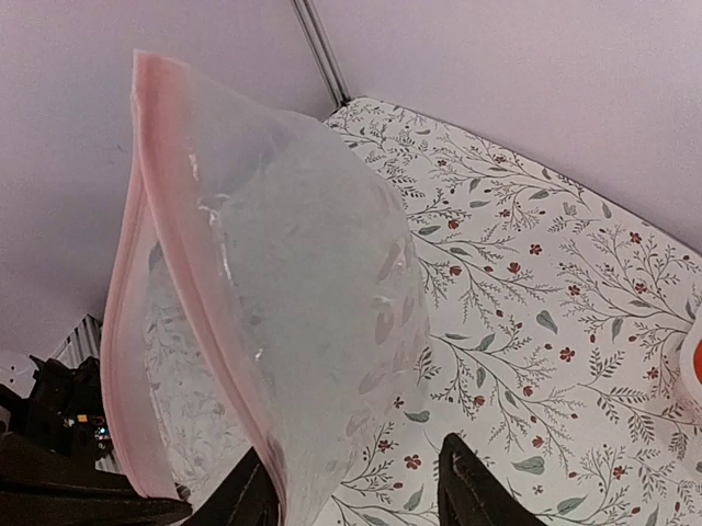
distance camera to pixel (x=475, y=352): 0.39 meters.
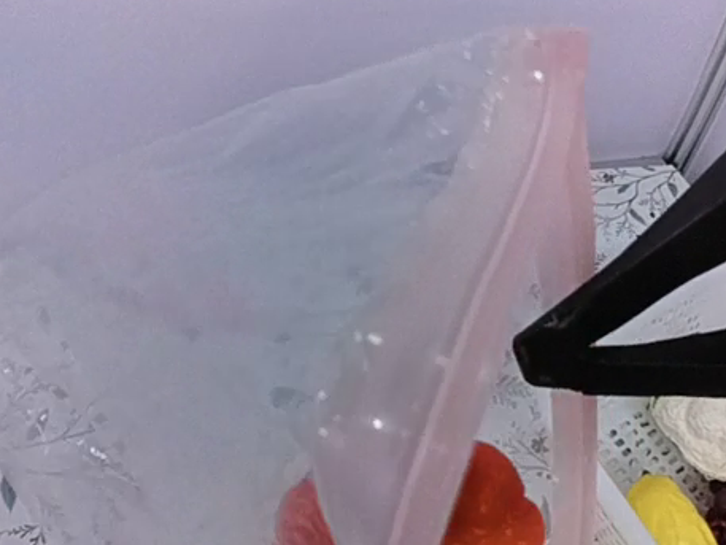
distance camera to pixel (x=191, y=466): 0.34 meters.
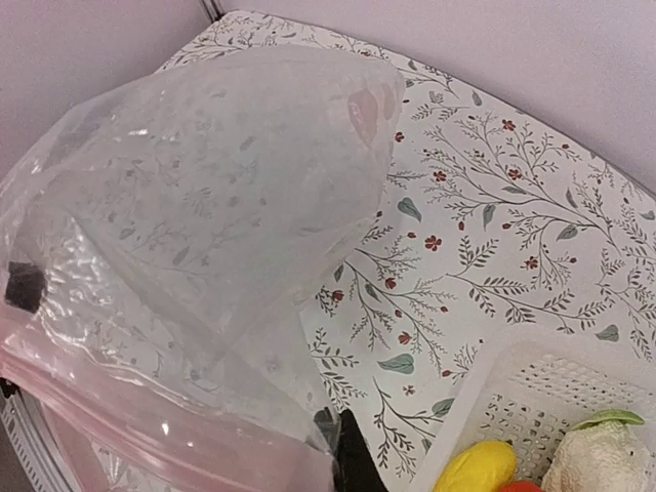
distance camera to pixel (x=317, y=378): 0.31 meters.
